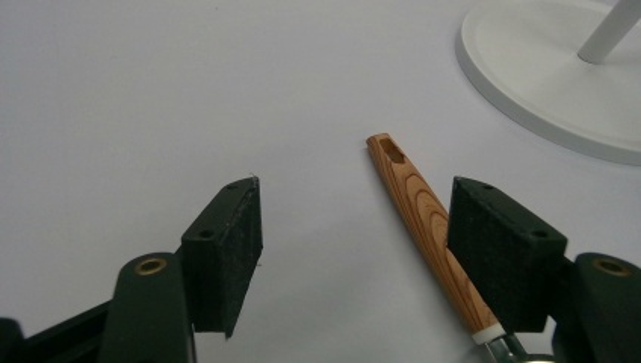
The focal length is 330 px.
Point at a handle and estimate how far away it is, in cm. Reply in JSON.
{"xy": [419, 212], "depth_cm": 16.4}
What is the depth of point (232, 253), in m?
0.075
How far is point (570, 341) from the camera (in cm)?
6.3
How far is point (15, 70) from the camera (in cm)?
23.4
